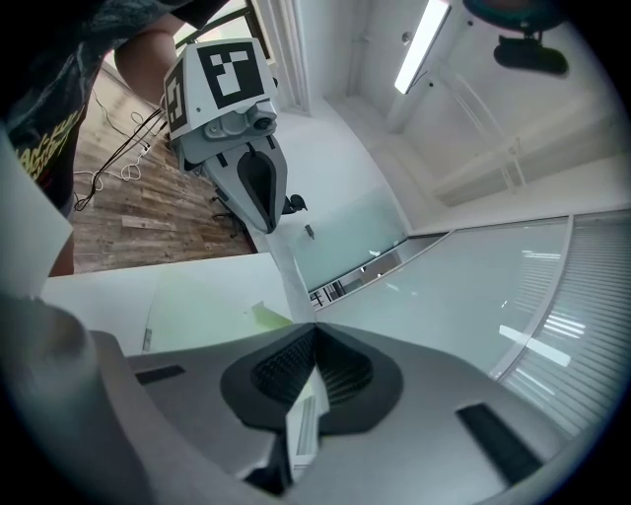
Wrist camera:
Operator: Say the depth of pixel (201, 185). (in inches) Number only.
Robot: 61.9
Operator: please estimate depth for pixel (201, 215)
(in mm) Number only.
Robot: 1385
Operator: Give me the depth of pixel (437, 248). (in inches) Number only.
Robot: 40.7
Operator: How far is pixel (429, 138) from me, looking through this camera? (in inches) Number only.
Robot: 62.6
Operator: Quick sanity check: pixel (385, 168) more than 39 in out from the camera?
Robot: Yep
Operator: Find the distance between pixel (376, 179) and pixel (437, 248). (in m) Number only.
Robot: 1.388
